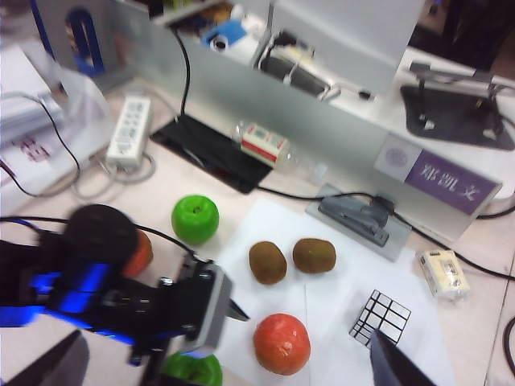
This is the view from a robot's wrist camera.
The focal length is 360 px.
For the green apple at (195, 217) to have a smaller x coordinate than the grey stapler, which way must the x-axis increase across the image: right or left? Right
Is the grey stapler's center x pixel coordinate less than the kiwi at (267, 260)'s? No
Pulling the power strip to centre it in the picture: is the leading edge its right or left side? Right
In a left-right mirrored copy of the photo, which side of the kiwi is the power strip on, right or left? Right
